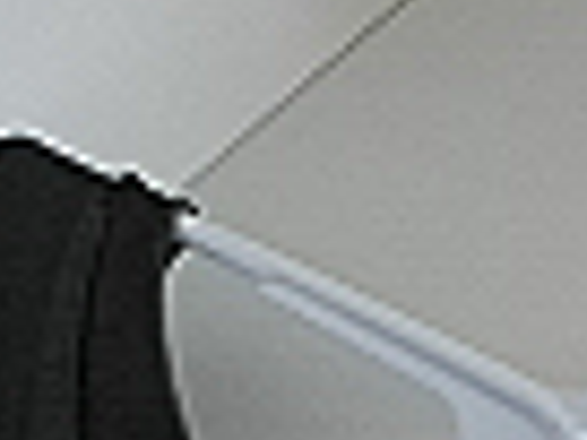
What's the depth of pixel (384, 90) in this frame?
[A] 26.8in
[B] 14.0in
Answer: B
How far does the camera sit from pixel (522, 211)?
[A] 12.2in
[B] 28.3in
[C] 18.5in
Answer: A
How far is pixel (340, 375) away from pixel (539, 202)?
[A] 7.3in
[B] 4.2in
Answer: B
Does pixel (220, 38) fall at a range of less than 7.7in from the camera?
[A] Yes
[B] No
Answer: B
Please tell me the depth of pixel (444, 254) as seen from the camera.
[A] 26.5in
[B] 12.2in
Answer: B
